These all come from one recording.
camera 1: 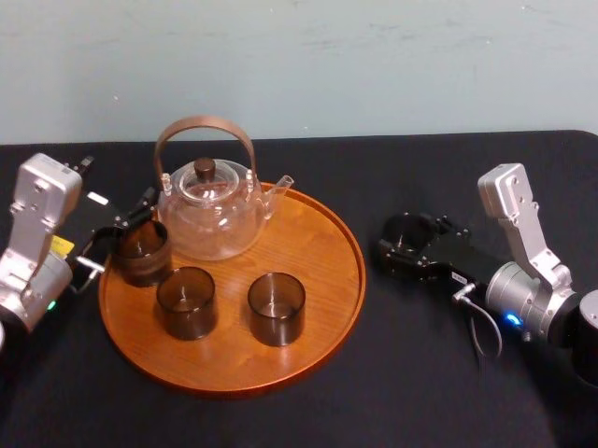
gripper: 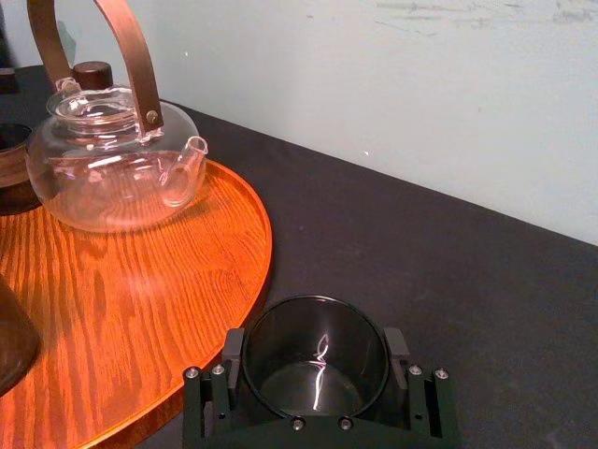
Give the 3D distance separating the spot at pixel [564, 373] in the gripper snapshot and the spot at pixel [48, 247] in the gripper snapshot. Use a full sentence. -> In the real scene, the spot at pixel [564, 373] in the gripper snapshot and the spot at pixel [48, 247] in the gripper snapshot are separated by 384 mm, point to point.
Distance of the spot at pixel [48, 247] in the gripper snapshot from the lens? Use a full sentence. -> The spot at pixel [48, 247] in the gripper snapshot has a depth from the camera of 299 mm.
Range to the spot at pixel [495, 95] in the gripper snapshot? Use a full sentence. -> The spot at pixel [495, 95] in the gripper snapshot lies at roughly 327 mm from the camera.
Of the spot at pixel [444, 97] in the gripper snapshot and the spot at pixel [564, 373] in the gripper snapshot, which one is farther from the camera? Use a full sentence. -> Between the spot at pixel [564, 373] in the gripper snapshot and the spot at pixel [444, 97] in the gripper snapshot, the object deeper in the scene is the spot at pixel [444, 97] in the gripper snapshot.
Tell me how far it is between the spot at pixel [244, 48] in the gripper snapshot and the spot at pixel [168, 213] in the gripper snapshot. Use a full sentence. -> The distance separating the spot at pixel [244, 48] in the gripper snapshot and the spot at pixel [168, 213] in the gripper snapshot is roughly 264 mm.
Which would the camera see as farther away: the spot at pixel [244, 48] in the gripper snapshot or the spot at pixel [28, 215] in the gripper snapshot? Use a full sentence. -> Given the spot at pixel [244, 48] in the gripper snapshot and the spot at pixel [28, 215] in the gripper snapshot, the farther one from the lens is the spot at pixel [244, 48] in the gripper snapshot.
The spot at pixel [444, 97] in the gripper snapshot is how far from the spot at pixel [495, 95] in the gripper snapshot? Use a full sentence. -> From the spot at pixel [495, 95] in the gripper snapshot to the spot at pixel [444, 97] in the gripper snapshot it is 45 mm.
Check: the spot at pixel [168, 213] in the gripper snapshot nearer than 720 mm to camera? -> Yes
